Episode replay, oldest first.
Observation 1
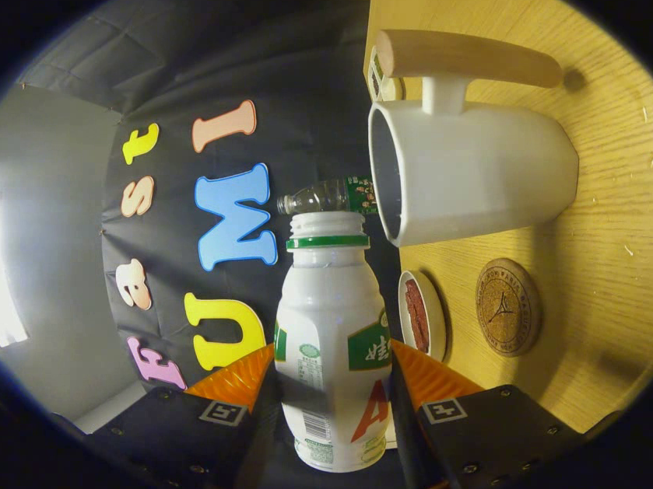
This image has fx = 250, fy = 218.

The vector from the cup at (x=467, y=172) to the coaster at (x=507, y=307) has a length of 5.4 inches.
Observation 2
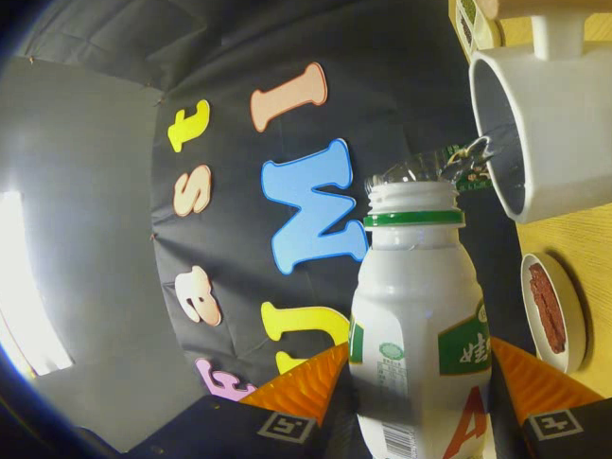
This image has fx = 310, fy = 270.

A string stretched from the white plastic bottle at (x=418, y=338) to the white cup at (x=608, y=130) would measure 3.7 inches.
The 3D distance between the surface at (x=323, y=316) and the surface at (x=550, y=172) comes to 32.0 inches.
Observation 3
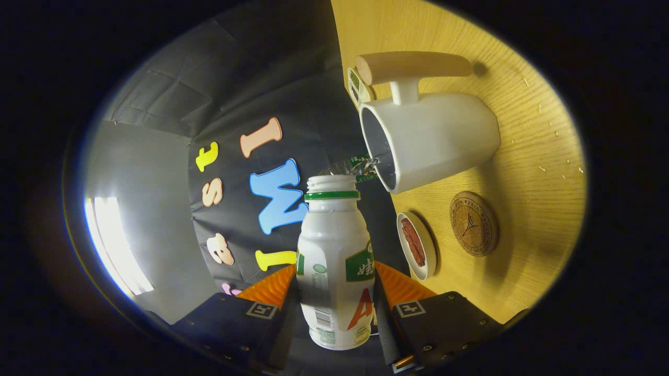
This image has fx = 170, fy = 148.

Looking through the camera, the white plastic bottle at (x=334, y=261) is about 3.7 inches away.
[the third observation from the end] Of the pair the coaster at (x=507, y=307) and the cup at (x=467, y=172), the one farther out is the coaster.
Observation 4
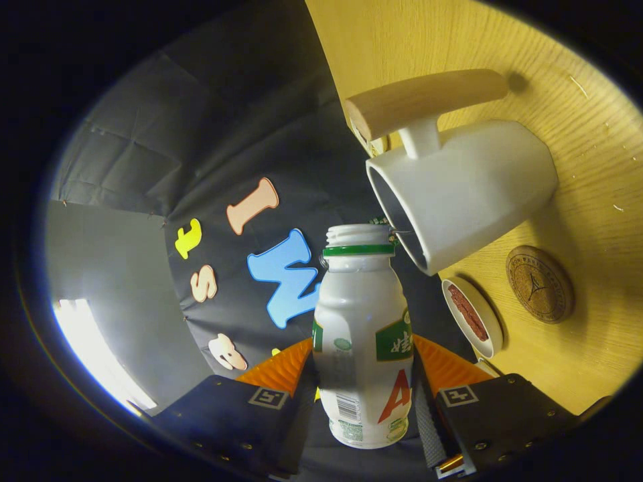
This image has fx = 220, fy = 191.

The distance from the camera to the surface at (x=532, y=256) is 4.5 inches.
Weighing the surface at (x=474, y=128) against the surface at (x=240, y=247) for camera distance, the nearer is the surface at (x=474, y=128).
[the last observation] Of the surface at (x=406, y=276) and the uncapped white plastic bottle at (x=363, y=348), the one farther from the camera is the surface at (x=406, y=276).
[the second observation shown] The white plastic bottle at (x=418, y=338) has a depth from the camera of 3.5 inches.
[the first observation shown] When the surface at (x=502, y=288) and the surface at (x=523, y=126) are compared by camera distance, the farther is the surface at (x=502, y=288).
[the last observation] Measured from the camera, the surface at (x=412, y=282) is 25.9 inches away.
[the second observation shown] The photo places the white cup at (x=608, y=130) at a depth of 2.0 inches.
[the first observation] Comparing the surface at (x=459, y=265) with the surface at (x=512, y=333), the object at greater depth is the surface at (x=459, y=265).
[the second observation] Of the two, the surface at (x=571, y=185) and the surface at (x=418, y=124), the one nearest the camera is the surface at (x=571, y=185).
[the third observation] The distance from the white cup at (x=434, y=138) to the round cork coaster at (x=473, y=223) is 5.3 inches.
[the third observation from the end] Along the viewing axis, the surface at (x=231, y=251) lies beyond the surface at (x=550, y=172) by 36.4 inches.
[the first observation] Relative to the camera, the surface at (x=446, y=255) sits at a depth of 11.0 inches.
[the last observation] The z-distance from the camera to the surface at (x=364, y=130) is 2.8 inches.
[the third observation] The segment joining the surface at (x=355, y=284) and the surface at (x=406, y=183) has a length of 3.1 inches.
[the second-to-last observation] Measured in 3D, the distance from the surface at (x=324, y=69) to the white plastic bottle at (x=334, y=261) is 42.4 inches.
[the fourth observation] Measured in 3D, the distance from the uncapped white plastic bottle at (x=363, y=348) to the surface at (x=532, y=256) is 6.2 inches.
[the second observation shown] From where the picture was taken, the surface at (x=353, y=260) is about 30.8 inches away.
